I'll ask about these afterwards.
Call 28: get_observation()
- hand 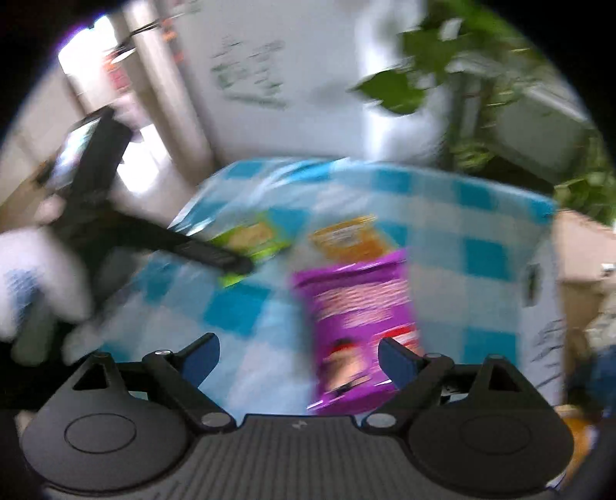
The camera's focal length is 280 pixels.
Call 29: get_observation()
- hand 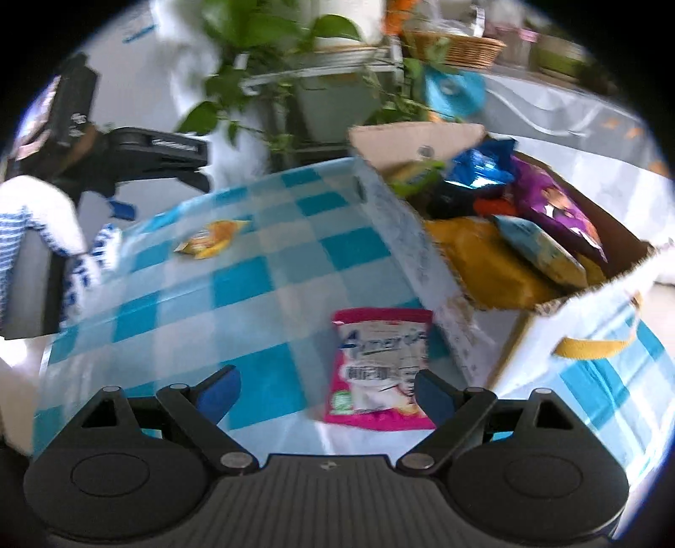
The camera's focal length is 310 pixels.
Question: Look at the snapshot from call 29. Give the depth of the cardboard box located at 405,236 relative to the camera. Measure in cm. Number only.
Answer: 22.9

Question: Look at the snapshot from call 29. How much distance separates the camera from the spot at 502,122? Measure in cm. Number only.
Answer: 40.4

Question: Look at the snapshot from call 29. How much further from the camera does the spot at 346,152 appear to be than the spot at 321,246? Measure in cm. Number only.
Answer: 34.7

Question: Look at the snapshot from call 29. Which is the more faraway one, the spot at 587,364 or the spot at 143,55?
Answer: spot at 143,55

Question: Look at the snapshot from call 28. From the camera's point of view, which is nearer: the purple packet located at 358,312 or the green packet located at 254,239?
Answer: purple packet

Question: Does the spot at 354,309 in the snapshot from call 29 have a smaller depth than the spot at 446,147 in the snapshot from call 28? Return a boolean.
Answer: True

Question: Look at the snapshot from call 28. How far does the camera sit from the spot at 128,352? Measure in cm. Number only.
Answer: 24.0

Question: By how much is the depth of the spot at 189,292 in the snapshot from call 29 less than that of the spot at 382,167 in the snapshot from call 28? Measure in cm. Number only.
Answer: 8.4

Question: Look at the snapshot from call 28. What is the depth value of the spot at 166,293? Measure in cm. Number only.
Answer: 27.5

